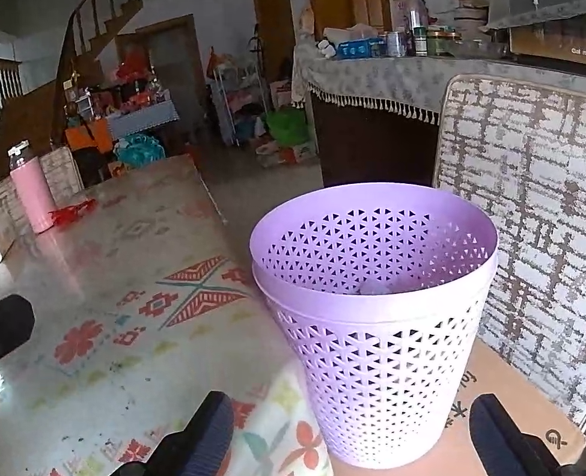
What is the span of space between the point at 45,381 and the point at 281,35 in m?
4.001

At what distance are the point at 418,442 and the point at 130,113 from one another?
323.7 centimetres

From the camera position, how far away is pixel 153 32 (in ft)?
13.837

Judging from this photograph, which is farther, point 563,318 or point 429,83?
point 429,83

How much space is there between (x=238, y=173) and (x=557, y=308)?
3085 mm

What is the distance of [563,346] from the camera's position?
1.279 ft

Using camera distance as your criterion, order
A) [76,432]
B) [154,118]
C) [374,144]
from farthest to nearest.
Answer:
[154,118]
[374,144]
[76,432]

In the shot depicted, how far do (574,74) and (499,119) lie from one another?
354mm

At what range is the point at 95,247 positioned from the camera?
467mm

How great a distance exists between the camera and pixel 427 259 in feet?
1.285

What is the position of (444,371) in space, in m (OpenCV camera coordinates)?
(0.119, 0.105, 0.261)

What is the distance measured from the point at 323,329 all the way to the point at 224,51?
5.182 m

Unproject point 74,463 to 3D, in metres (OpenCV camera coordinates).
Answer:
(-0.146, 0.130, 0.170)

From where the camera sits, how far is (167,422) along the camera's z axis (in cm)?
18.9

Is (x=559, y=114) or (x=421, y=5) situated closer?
(x=559, y=114)

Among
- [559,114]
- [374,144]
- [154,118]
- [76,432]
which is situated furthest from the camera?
[154,118]

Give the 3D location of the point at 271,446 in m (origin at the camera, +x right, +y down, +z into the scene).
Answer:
(-0.015, 0.117, 0.185)

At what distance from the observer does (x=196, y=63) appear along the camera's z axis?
15.016 ft

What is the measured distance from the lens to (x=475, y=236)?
1.037ft

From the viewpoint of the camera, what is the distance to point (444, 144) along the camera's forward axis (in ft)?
1.850

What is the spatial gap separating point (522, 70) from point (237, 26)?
4.744 m

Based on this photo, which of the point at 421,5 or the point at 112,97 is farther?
the point at 112,97

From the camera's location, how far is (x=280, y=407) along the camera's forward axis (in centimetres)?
19.4
